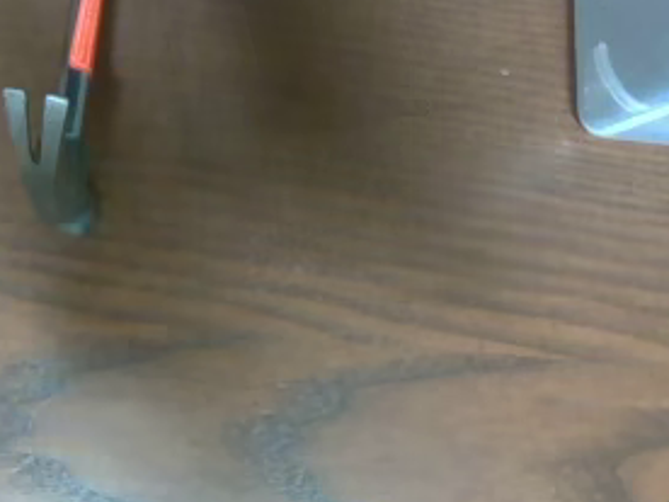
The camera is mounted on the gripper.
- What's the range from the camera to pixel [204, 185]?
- About 258 millimetres from the camera.
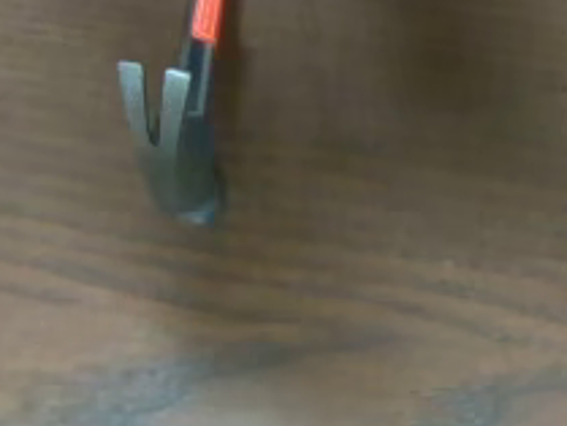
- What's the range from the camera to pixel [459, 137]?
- About 262 millimetres from the camera.
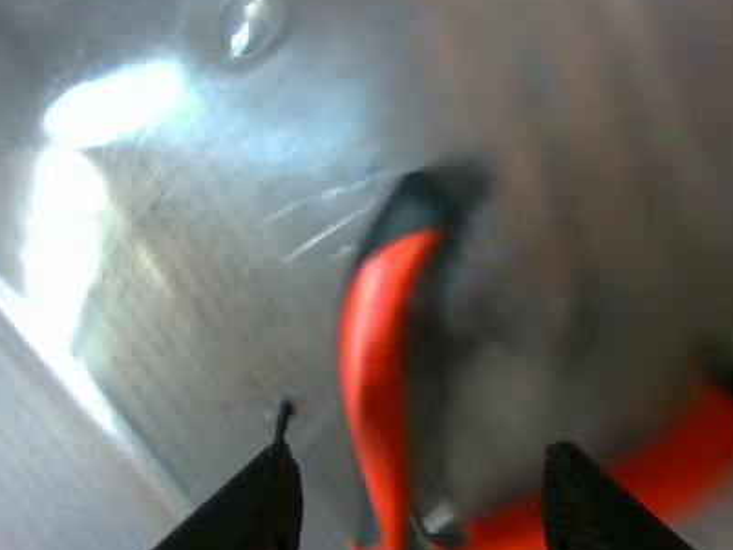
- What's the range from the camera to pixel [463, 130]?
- About 117 millimetres from the camera.
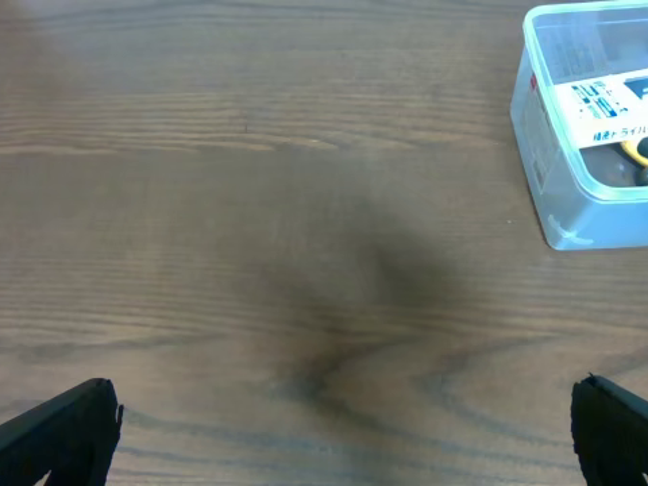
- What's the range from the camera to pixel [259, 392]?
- About 315 millimetres from the camera.
